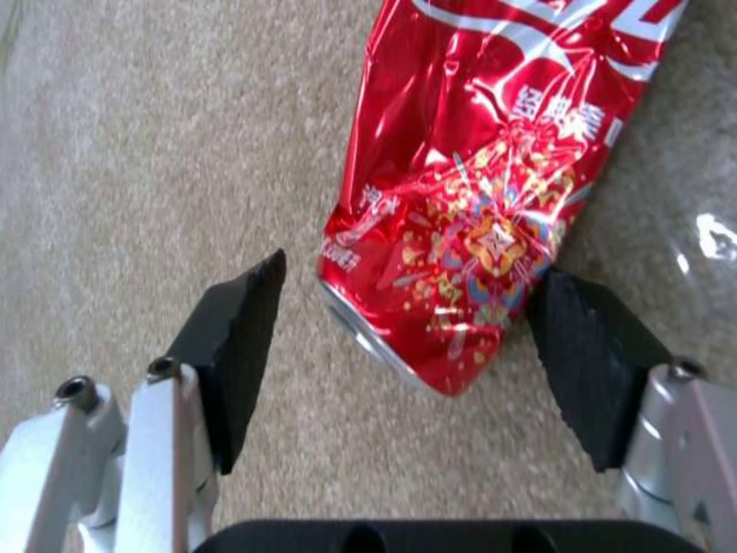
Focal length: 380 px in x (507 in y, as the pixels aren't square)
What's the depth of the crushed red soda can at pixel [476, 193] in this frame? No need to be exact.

0.11 metres from the camera.

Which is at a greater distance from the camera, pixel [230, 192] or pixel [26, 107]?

The more distant is pixel [26, 107].

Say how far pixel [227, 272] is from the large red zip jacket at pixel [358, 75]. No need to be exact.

No large red zip jacket in view, so I can't say.

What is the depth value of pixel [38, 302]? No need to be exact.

Somewhere near 0.38 metres.

